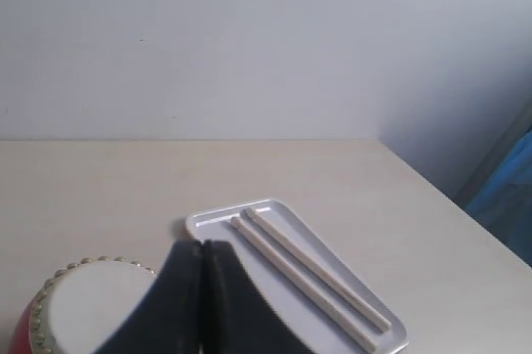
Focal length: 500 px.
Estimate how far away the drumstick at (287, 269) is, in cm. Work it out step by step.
Actual size ≈ 22.9 cm
Edge pixels: (232, 218), (375, 350)
Size in pixels = sqrt((375 - 232)^2 + (350 - 218)^2) = 195 px
Distance = focal length * actual size / size in pixels = 500 * 22.9 / 195 = 58.7 cm
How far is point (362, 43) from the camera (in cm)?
88.8
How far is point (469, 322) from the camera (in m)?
0.68
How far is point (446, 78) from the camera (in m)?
1.09
